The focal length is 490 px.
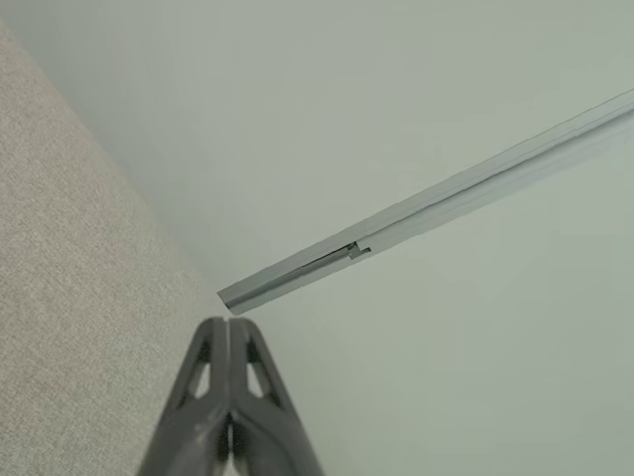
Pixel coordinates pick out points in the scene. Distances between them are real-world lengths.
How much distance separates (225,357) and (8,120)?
286mm

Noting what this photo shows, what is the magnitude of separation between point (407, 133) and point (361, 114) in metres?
0.073

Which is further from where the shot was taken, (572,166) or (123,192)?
(572,166)

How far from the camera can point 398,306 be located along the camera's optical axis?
2.893 feet

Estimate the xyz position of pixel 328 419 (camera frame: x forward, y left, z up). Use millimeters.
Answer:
(991, -27, -374)

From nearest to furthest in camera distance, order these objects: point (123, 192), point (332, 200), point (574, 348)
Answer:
point (123, 192) < point (332, 200) < point (574, 348)

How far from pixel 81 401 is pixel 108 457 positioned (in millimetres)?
32

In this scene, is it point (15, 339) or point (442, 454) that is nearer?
point (15, 339)

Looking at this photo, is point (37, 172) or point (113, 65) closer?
point (37, 172)

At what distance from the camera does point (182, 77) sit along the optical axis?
660 millimetres

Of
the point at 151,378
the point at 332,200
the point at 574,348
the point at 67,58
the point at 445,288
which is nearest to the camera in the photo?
the point at 151,378

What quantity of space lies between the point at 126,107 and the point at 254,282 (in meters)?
0.341

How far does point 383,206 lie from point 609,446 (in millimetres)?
773

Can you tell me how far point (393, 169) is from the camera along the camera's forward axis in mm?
760

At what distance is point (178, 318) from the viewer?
365mm

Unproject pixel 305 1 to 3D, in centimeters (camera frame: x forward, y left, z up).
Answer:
(64.1, 1.6, 28.9)

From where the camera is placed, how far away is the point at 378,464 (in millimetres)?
1065

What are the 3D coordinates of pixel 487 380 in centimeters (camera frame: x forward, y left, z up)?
(97.7, -32.8, -27.7)

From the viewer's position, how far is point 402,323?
0.901m

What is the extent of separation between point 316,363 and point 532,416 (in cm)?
46.9

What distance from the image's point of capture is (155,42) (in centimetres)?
63.6

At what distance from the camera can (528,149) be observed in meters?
0.769

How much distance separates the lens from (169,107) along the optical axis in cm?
67.5
